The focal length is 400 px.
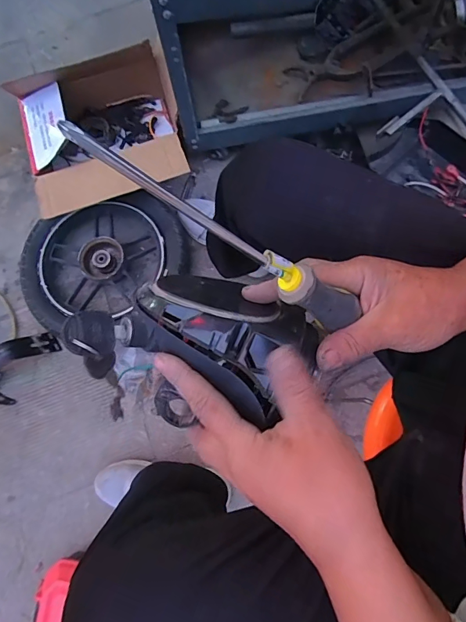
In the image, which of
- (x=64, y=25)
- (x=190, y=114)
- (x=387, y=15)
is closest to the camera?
(x=190, y=114)

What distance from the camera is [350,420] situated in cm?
82.7

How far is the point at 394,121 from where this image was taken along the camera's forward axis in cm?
86.2

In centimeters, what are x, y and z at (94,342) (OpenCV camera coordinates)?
(-8.9, 2.0, 26.0)

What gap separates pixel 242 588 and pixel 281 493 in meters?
0.16

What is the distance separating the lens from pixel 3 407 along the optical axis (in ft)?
2.84

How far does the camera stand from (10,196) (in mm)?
1004

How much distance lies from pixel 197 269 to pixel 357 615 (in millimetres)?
768

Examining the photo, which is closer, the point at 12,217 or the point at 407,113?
the point at 407,113

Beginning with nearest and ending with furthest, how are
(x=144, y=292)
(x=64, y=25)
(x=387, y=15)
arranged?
(x=144, y=292), (x=387, y=15), (x=64, y=25)

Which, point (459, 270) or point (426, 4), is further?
point (426, 4)

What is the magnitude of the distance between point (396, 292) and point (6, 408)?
0.87 meters

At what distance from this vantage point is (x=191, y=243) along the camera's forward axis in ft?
3.06

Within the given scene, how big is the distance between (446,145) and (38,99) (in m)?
0.91

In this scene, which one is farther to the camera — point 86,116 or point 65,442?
point 86,116

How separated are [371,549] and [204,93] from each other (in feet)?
3.25

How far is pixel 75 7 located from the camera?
3.753ft

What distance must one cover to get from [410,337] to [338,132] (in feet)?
2.53

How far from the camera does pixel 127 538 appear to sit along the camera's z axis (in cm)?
39.8

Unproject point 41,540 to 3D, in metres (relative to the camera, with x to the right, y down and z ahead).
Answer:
(-0.385, 0.460, 0.813)

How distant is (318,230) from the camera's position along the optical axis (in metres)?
0.43

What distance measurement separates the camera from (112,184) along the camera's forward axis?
0.83 metres

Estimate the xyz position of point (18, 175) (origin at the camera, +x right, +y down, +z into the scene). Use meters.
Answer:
(-0.545, -0.346, 1.015)
